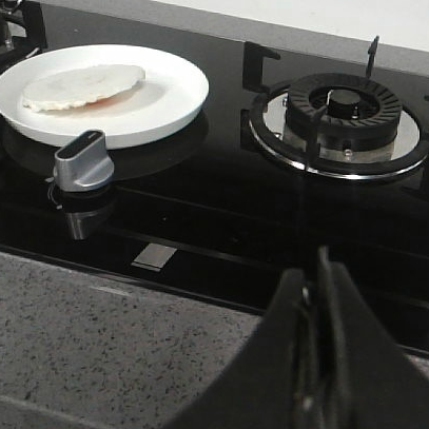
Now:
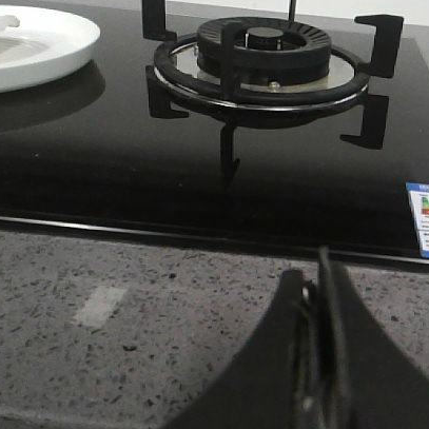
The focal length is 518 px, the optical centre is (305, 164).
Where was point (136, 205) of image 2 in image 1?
[236, 275]
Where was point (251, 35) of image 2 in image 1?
[332, 100]
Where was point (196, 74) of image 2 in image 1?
[284, 132]
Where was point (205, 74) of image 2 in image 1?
[291, 133]
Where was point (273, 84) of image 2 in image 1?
[347, 152]
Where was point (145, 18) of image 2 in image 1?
[245, 72]
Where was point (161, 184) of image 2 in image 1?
[254, 256]
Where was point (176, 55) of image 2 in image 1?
[268, 108]
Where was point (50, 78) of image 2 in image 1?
[169, 134]
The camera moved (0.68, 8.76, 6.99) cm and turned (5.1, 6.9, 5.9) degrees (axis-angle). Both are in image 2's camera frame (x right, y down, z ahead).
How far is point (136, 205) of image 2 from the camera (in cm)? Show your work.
In image 1: (236, 275)
Lens distortion: small
Corrected for the turn = (236, 275) rotated by (-5.1, -6.9, -5.9) degrees = (184, 338)
Disparity in y = 338 - 205 = 133 px
Pixels from centre = 338 - 164 = 174 px
Depth = (focal length * move down - pixels from centre * move ahead) / disparity = (518 * 8.76 - 174 * 6.99) / 133 = (4537.68 - 1216.26) / 133 = 3321.42 / 133 = 25.0 cm
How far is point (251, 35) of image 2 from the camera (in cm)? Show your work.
In image 1: (332, 100)
Lens distortion: small
Corrected for the turn = (332, 100) rotated by (-5.1, -6.9, -5.9) degrees = (265, 147)
Disparity in y = 147 - 35 = 112 px
Pixels from centre = 147 - 164 = -17 px
Depth = (focal length * move down - pixels from centre * move ahead) / disparity = (518 * 8.76 - (-17) * 6.99) / 112 = (4537.68 - (-118.83)) / 112 = 4656.51 / 112 = 41.6 cm
